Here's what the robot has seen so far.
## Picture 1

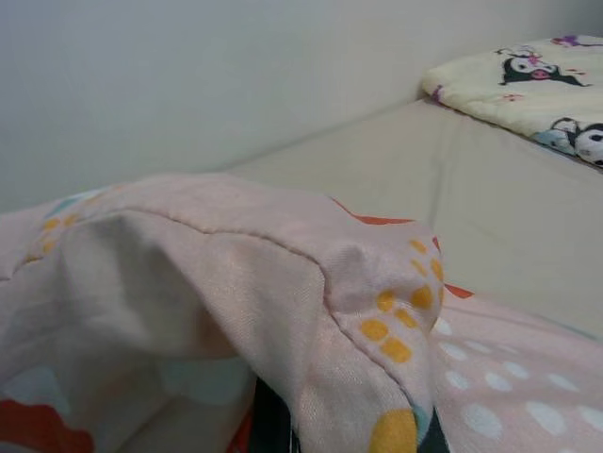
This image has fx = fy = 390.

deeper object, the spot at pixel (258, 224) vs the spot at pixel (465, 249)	spot at pixel (465, 249)
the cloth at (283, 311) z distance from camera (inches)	2.5
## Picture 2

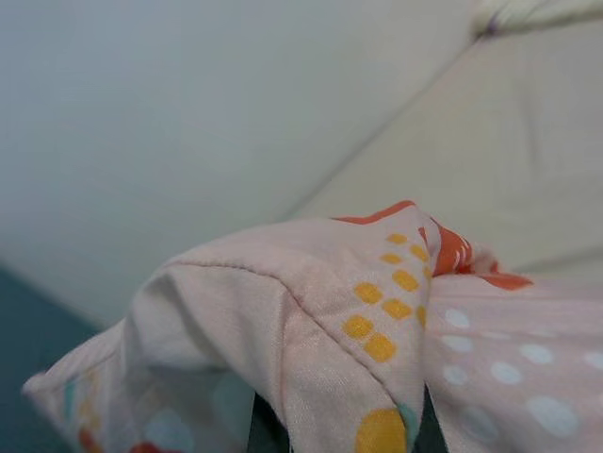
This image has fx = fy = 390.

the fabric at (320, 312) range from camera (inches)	2.8
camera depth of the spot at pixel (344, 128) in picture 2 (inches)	37.6
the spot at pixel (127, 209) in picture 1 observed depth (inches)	3.4
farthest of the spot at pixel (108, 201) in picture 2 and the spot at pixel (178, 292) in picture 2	spot at pixel (108, 201) in picture 2
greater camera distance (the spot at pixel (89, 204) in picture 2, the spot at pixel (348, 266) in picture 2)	spot at pixel (89, 204) in picture 2
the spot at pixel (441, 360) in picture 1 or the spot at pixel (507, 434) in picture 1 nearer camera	spot at pixel (507, 434) in picture 1
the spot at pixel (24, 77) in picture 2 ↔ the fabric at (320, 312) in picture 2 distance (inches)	30.5
